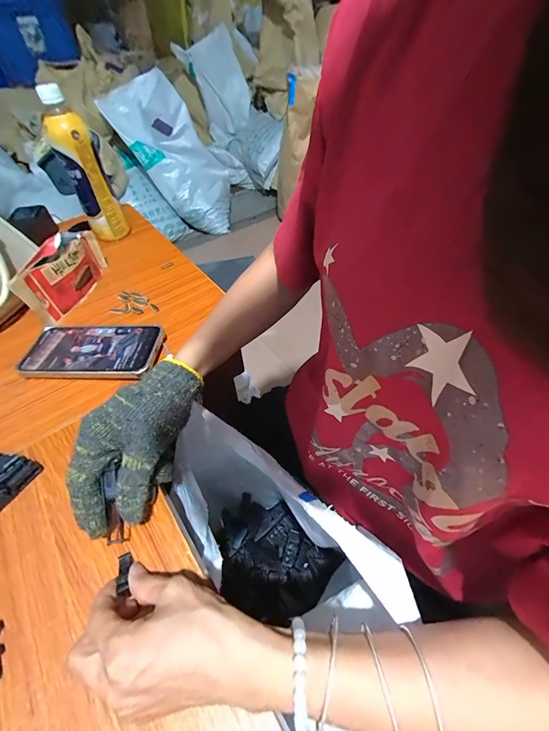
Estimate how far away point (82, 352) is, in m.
0.40
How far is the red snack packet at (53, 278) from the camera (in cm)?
46.3
